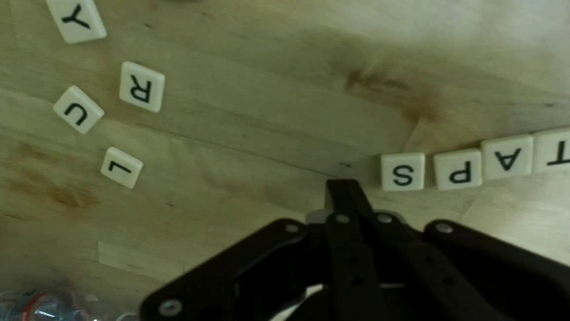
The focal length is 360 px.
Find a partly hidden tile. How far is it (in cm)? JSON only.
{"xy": [402, 165], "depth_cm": 16.5}
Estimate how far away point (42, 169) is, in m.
0.206
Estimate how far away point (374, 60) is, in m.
0.143
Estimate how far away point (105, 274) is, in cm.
25.3
